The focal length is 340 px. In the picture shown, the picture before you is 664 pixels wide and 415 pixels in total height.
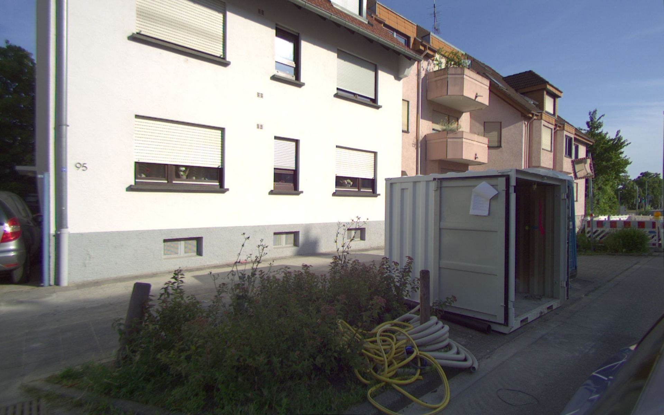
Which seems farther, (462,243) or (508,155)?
(508,155)

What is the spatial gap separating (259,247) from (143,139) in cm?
336

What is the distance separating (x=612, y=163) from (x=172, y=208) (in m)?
34.8

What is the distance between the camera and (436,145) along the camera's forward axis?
51.7 feet

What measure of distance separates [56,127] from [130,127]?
109 cm

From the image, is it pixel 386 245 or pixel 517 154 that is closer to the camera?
pixel 386 245

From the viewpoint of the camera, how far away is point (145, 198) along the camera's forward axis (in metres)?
6.64

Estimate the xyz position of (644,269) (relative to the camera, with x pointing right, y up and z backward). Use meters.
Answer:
(7.50, -1.51, -8.13)

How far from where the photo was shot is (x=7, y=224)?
5570mm

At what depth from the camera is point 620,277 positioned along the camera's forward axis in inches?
287

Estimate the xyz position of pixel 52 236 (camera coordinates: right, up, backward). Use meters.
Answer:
(-4.60, -0.52, -5.73)

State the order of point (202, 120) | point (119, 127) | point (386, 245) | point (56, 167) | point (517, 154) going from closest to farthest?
point (386, 245)
point (56, 167)
point (119, 127)
point (202, 120)
point (517, 154)

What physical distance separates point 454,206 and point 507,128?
16.9 m

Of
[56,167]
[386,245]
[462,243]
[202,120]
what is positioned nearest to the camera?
[462,243]

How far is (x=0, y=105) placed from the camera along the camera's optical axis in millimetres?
12757

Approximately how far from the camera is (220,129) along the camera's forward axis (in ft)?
25.2

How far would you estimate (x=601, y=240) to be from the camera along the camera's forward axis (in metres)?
13.0

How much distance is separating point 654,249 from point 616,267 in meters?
4.92

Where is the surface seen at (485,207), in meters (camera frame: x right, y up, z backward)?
(1.94, -0.05, -4.21)

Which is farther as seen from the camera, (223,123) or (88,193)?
(223,123)

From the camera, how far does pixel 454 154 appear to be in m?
15.3

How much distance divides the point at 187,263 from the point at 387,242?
4295 millimetres

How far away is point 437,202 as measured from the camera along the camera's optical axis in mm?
4585
